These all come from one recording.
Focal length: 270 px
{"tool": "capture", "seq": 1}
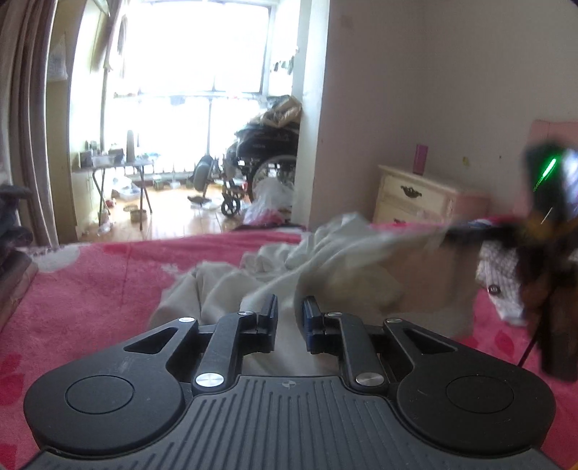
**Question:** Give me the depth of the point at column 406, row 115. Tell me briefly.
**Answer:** Estimated at 1.53 meters.

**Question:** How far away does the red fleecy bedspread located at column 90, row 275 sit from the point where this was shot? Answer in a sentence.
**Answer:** It's about 0.34 meters away.

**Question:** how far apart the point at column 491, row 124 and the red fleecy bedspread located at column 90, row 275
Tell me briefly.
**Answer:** Straight line: 1.79 meters.

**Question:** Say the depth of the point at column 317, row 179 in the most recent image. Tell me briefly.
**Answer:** Approximately 1.57 meters.

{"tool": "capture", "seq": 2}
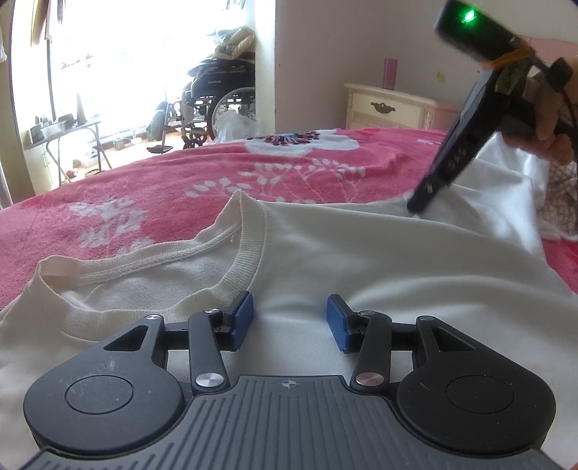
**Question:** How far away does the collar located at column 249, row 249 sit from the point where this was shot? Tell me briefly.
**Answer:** Close to 0.19 meters.

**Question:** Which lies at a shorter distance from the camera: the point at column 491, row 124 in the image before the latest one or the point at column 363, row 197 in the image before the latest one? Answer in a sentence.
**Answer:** The point at column 491, row 124 in the image before the latest one is in front.

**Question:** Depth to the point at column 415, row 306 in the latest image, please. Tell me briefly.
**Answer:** Roughly 0.15 meters from the viewpoint.

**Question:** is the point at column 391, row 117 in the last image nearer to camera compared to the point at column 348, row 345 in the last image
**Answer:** no

